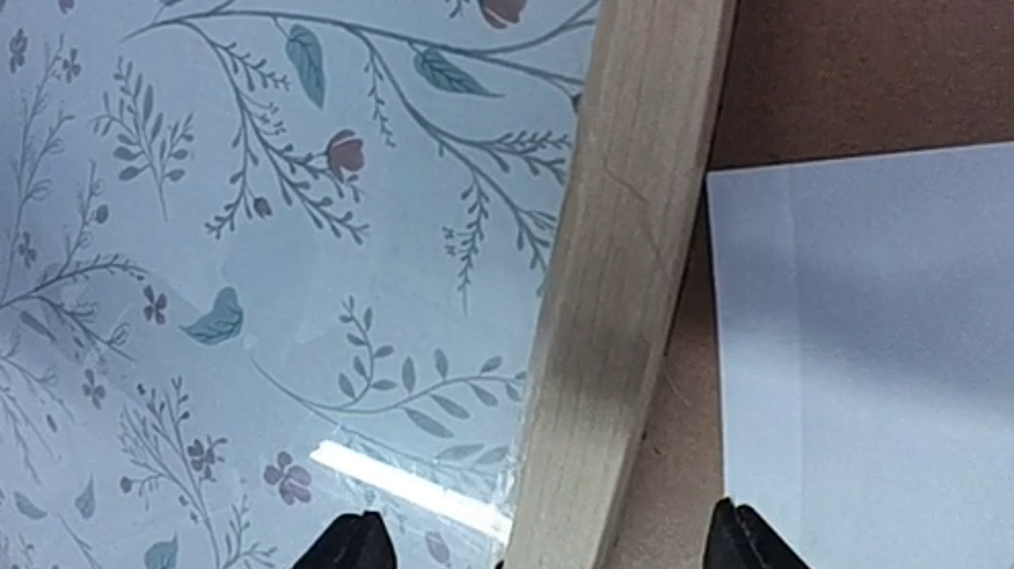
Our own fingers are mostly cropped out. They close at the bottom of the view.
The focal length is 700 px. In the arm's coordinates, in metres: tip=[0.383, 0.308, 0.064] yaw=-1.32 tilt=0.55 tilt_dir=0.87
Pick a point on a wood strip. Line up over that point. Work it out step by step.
Wood strip: pixel (664, 27)
Where the gripper would land: (596, 472)
Gap right in the image ~ 0.014 m
Gap up in the image ~ 0.079 m
Image right, in the arm's axes = (cos(yaw), sin(yaw)) = (cos(-1.32), sin(-1.32)) = (0.248, -0.969)
Image up, in the arm's axes = (-sin(yaw), cos(yaw)) = (0.969, 0.248)
Move = gap right * image right + gap up * image up = 0.014 * (0.248, -0.969) + 0.079 * (0.969, 0.248) = (0.080, 0.006) m
New position = tip + move = (0.383, 0.308) + (0.080, 0.006) = (0.463, 0.314) m
Distance to move = sqrt(0.080**2 + 0.006**2) = 0.080 m
Already lined up (within 0.02 m)? 0.080 >= 0.02, so no
